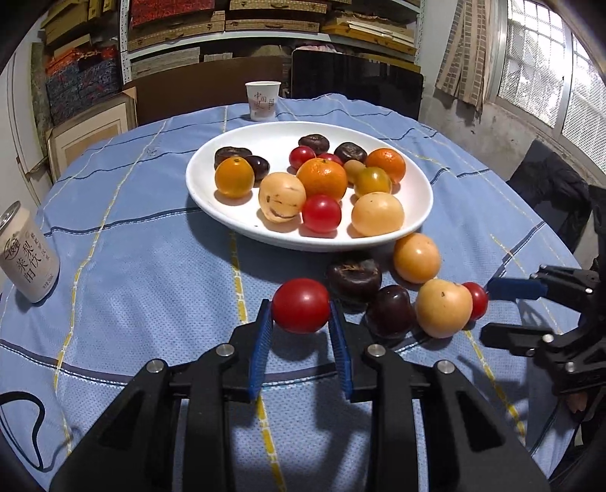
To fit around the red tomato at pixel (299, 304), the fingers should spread 0.028 meters.
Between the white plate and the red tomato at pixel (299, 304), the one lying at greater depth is the white plate.
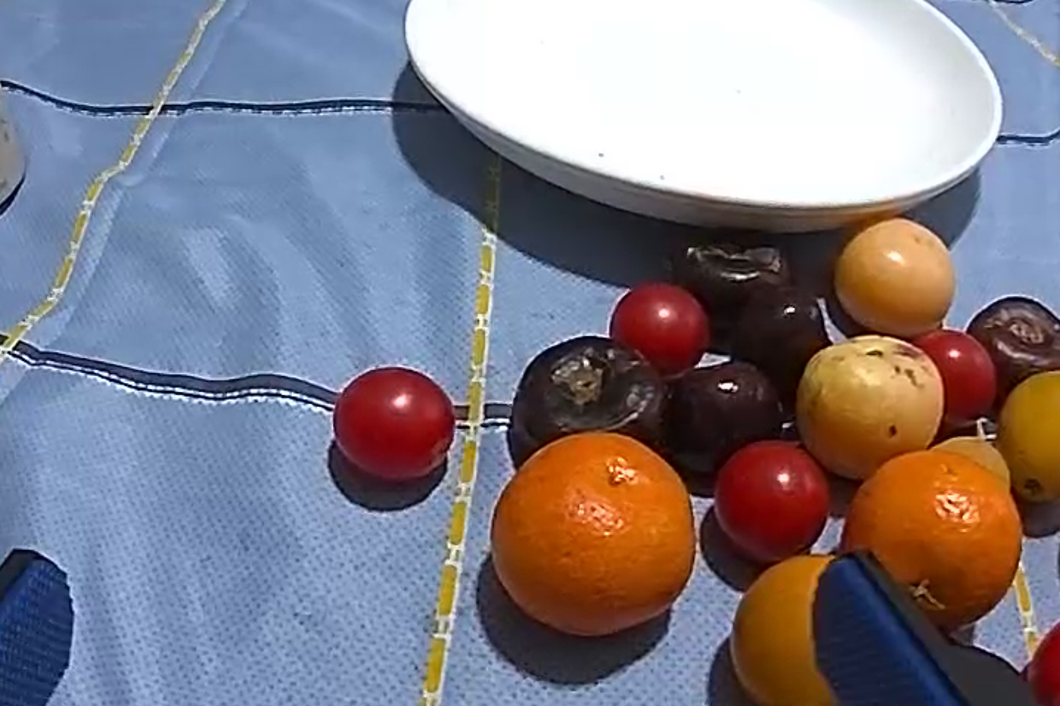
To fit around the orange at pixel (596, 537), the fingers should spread 0.045 meters.
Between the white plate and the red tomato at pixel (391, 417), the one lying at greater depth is the white plate.
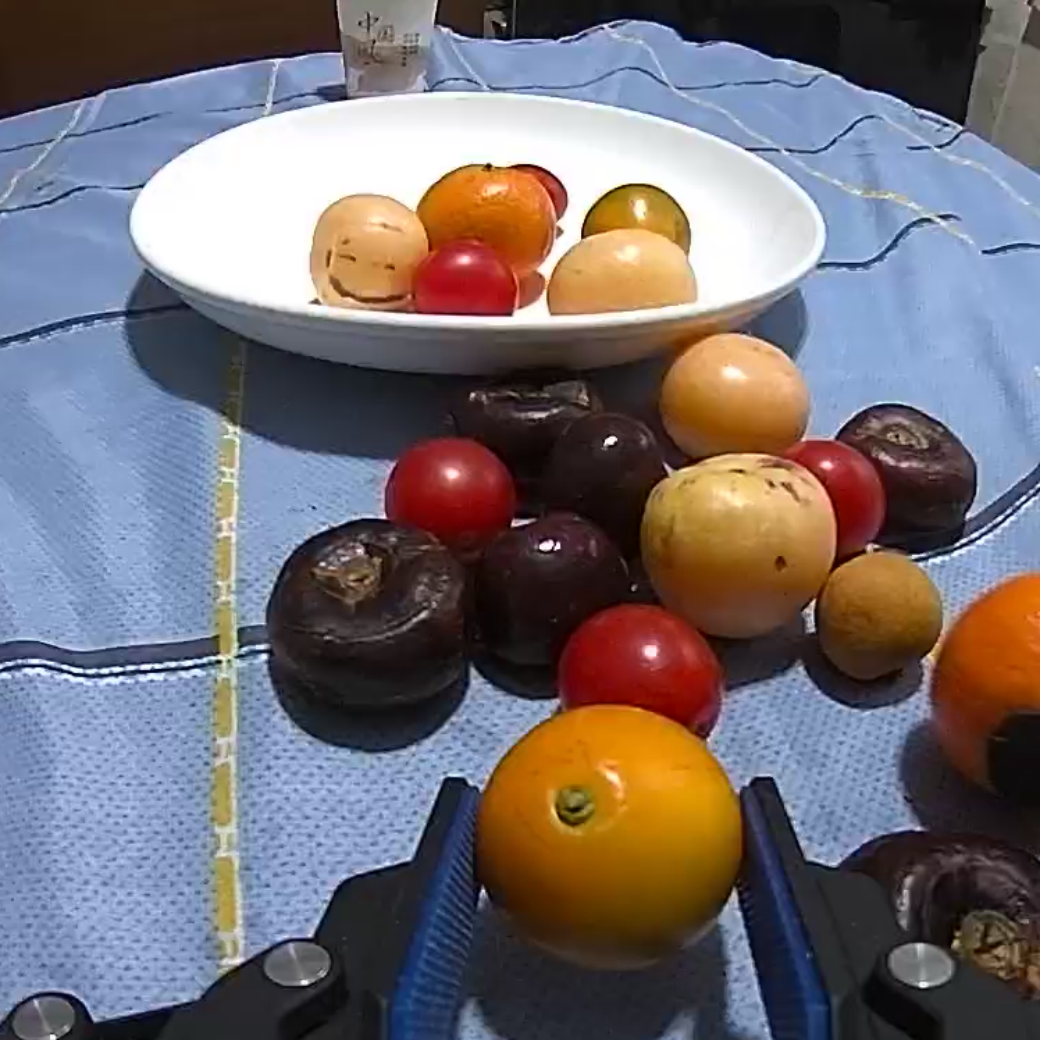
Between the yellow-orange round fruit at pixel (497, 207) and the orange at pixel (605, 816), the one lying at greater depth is the yellow-orange round fruit.
